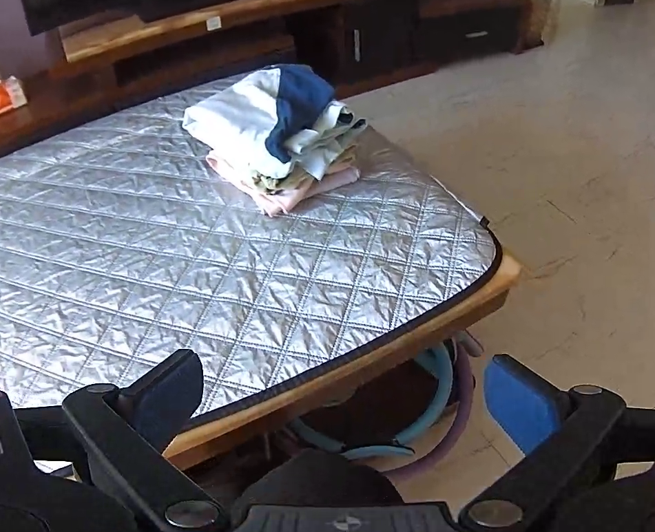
Operator: How far does the camera sit from point (410,247)?
(a) 0.1 meters (b) 0.3 meters (c) 0.6 meters
Robot: (c) 0.6 meters
Operator: Pick the farther one: point (180,307) or point (392,38).
(a) point (392,38) (b) point (180,307)
Robot: (a) point (392,38)
Operator: Which is farther away in this picture, point (638,64) or point (646,3)?
(a) point (646,3) (b) point (638,64)
Robot: (a) point (646,3)
Operator: Guess how far point (400,87) is from the lens.
(a) 3.7 meters (b) 7.9 meters (c) 0.8 meters (d) 1.8 meters
Robot: (d) 1.8 meters
Operator: At what distance from the camera does point (423,98) appear?
(a) 3.2 meters (b) 1.7 meters
Robot: (b) 1.7 meters
Operator: Measure point (410,247) to point (180,307), straight line.
(a) 0.3 meters (b) 0.2 meters (c) 0.4 meters
Robot: (a) 0.3 meters
